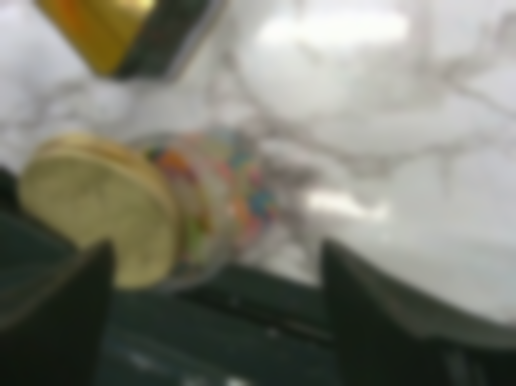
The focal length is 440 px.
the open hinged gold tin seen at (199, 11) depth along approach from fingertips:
15.2 cm
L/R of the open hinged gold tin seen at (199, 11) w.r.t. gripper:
Left
